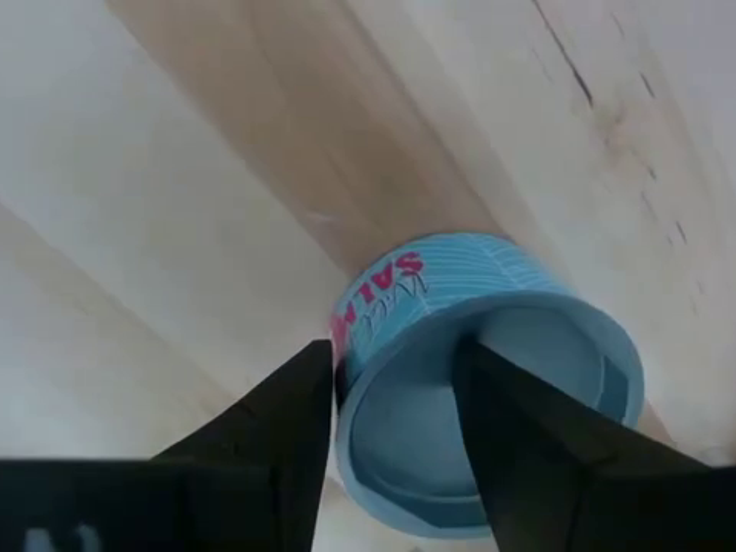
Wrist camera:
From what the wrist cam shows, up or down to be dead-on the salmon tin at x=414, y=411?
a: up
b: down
b: down

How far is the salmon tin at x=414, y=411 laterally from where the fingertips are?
Right: 0.004m

